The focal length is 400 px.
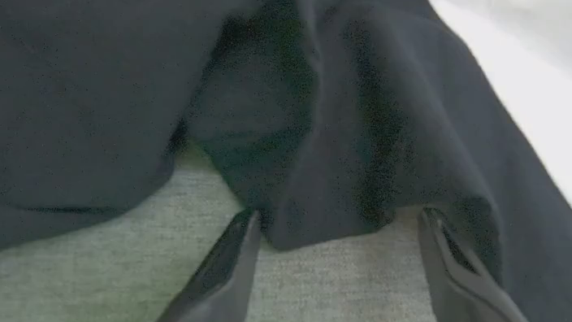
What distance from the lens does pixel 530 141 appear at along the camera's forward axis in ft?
0.541

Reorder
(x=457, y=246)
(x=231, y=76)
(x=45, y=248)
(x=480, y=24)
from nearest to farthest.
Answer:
(x=457, y=246) → (x=45, y=248) → (x=231, y=76) → (x=480, y=24)

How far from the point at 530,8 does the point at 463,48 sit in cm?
5.4

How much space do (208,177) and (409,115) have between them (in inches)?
2.65

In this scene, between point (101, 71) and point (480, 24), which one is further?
point (480, 24)

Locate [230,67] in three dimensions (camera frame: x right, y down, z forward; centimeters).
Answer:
(-1.8, -3.1, 13.7)

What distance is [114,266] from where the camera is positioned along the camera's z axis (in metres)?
0.116

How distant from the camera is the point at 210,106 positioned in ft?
0.437

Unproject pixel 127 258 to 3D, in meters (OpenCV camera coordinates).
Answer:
(-0.046, 0.028, 0.118)

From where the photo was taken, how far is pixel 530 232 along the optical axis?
0.462 feet

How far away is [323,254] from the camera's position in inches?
5.08

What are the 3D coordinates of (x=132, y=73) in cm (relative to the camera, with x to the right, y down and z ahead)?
(-4.6, -2.6, 12.7)

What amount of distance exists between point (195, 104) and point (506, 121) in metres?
0.120

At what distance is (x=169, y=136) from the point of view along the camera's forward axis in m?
0.129

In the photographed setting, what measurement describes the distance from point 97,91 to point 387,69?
8.9 cm

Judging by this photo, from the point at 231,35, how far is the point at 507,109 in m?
0.119

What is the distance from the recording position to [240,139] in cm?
13.3

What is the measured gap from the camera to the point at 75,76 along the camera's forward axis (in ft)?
0.411

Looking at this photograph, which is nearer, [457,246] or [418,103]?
[457,246]

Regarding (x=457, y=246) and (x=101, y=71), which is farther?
(x=101, y=71)

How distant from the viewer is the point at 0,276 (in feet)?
0.352

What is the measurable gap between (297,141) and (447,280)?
0.062 m

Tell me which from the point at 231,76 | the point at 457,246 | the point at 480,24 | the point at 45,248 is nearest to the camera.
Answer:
the point at 457,246
